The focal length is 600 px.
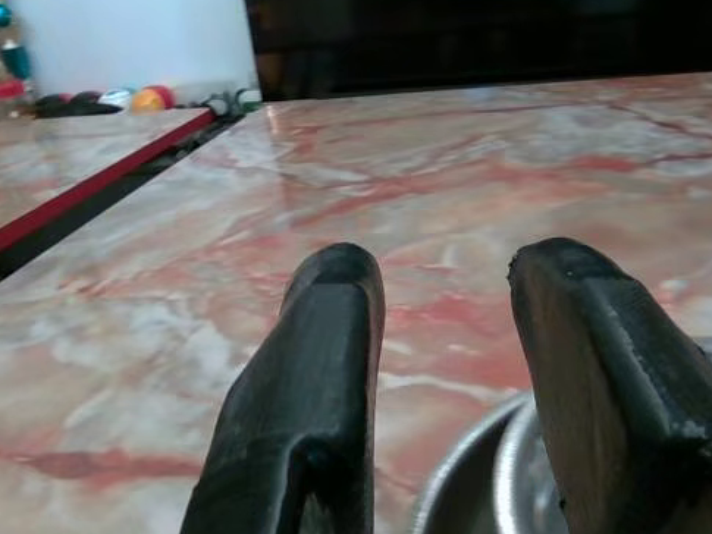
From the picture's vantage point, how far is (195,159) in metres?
0.696

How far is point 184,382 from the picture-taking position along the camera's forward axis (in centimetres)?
30.0

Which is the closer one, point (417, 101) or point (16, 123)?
point (417, 101)

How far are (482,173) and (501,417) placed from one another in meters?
0.358

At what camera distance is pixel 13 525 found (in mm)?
230

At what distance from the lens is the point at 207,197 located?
560mm

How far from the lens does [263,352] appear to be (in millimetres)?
72

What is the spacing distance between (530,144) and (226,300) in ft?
1.176

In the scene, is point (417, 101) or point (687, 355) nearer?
point (687, 355)

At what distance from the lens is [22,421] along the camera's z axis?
28.9 cm

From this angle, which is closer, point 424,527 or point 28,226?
point 424,527

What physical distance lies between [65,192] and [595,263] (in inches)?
26.87

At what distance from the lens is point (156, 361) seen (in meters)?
0.320

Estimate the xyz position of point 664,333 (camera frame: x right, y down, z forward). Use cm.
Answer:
(3.6, 0.8, 6.8)

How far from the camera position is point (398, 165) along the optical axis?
57.4 cm

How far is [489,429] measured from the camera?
7.67 inches

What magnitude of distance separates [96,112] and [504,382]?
4.551 ft

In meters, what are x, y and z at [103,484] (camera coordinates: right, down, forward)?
(-0.106, 0.091, 0.244)

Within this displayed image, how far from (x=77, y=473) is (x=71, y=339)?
12.4 centimetres

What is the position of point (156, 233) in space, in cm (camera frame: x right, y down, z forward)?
(-16.7, -2.7, 49.3)

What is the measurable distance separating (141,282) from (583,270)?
1.242 ft

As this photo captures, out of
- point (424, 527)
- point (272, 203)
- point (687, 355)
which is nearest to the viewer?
point (687, 355)

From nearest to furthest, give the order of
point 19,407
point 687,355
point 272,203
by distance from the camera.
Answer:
point 687,355 < point 19,407 < point 272,203
